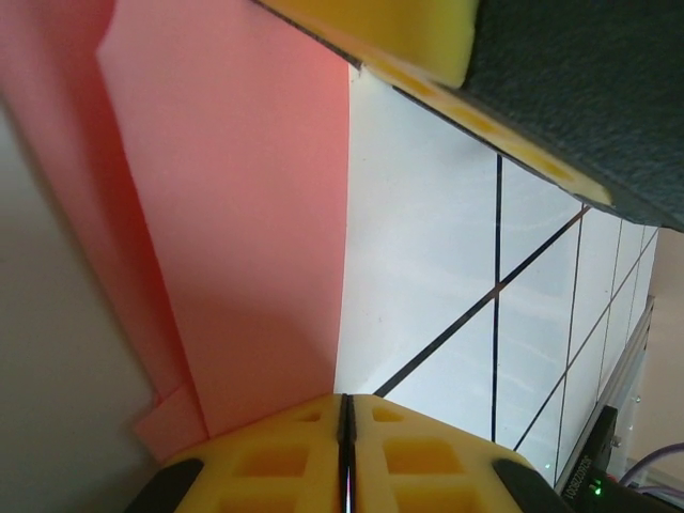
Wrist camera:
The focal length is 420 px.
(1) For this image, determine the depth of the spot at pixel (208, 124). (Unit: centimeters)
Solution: 6.3 centimeters.
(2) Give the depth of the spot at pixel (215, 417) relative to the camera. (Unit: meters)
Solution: 0.073 meters.
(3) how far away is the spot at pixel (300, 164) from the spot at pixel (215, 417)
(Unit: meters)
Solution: 0.047 meters.
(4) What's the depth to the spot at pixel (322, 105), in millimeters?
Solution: 78 millimeters.
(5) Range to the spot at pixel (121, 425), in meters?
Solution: 0.062 meters.
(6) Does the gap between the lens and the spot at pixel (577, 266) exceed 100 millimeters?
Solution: Yep.
